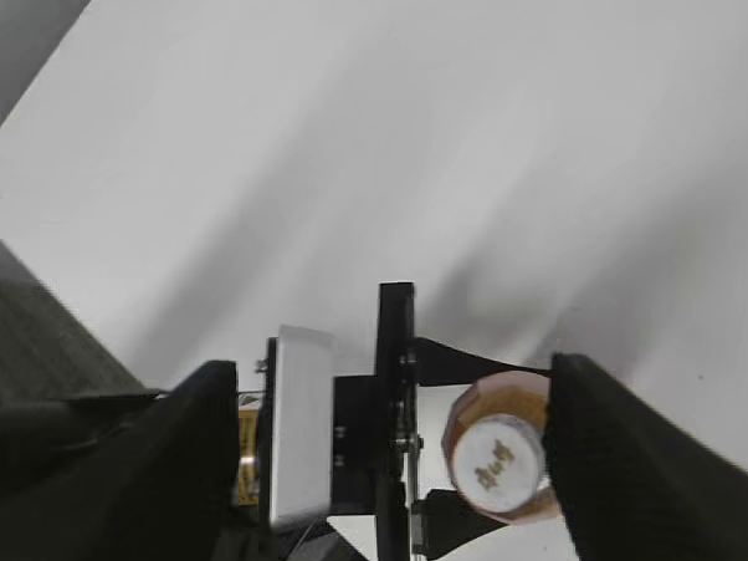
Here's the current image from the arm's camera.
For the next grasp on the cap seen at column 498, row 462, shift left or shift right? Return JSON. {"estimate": "right"}
